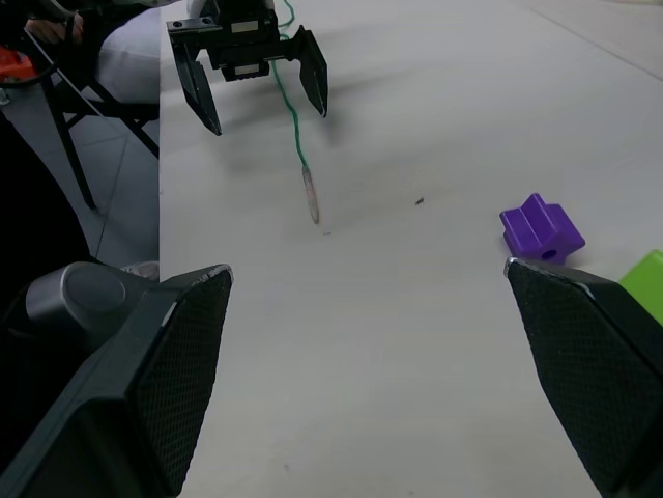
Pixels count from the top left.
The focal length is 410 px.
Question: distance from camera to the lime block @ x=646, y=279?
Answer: 17.9 centimeters

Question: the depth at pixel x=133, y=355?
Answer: 6.0 centimeters

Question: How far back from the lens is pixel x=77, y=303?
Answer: 38.3 centimeters

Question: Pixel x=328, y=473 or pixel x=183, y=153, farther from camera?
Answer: pixel x=183, y=153

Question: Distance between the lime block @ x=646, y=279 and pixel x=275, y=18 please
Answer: 28.0 centimeters

